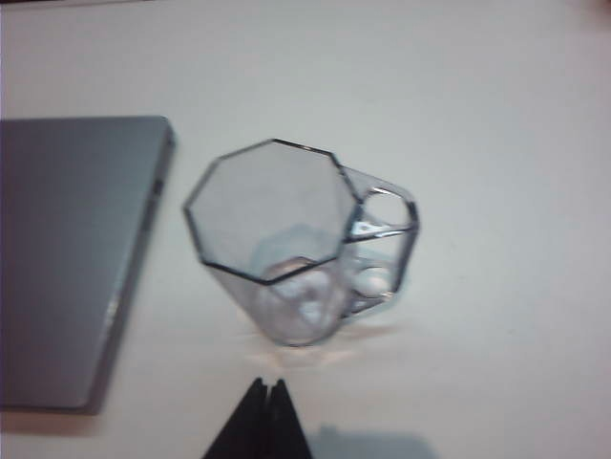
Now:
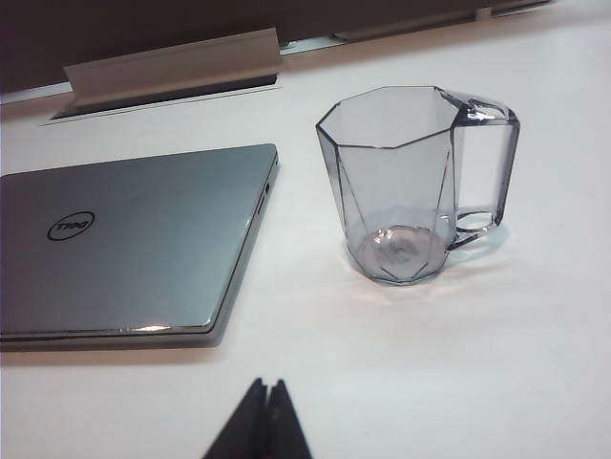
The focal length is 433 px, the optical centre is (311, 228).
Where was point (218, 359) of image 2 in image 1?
[98, 430]
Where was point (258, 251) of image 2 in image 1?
[145, 280]
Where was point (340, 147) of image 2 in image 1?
[212, 267]
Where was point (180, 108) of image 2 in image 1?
[58, 16]
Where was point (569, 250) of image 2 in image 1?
[465, 309]
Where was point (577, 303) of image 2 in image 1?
[458, 383]
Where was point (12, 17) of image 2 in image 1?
out of view
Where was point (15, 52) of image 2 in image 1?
out of view
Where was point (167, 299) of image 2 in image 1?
[36, 368]
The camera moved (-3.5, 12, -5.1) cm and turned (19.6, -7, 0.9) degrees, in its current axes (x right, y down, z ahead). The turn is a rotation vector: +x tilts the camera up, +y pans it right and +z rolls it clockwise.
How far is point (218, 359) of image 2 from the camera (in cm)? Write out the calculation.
In image 1: (98, 430)
Lens distortion: small
Without the rotation = (98, 430) rotated by (-19.6, 7, -0.9) degrees = (120, 638)
Disparity in y = 638 - 359 = 279 px
Pixels from centre = 638 - 228 = 410 px
Depth = (focal length * move down - pixels from centre * move ahead) / disparity = (433 * 12 - 410 * (-5.1)) / 279 = (5196 - (-2091)) / 279 = 7287 / 279 = 26.1 cm
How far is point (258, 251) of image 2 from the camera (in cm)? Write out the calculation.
In image 1: (145, 280)
Lens distortion: small
Without the rotation = (145, 280) rotated by (-19.6, 7, -0.9) degrees = (192, 440)
Disparity in y = 440 - 251 = 189 px
Pixels from centre = 440 - 228 = 212 px
Depth = (focal length * move down - pixels from centre * move ahead) / disparity = (433 * 12 - 212 * (-5.1)) / 189 = (5196 - (-1081.2)) / 189 = 6277.2 / 189 = 33.2 cm
